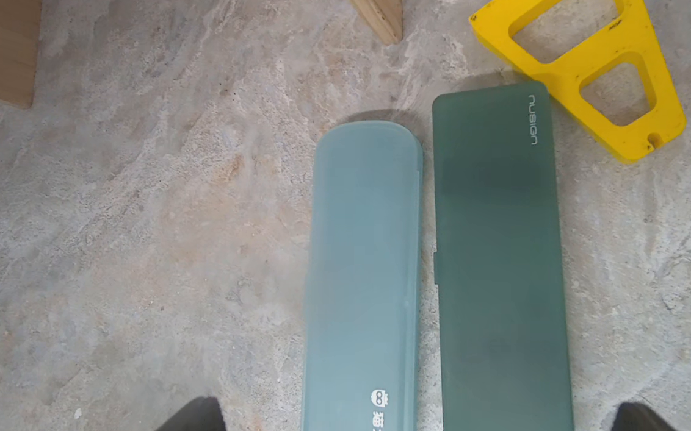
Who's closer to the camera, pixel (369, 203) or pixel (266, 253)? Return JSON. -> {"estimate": "pixel (369, 203)"}
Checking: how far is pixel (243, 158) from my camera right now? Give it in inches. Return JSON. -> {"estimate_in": 13.3}
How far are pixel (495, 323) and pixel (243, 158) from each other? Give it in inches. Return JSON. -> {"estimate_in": 8.7}
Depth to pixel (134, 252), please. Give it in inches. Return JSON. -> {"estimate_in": 15.1}
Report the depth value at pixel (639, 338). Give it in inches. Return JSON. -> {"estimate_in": 8.2}
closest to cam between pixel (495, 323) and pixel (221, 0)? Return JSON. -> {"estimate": "pixel (495, 323)"}
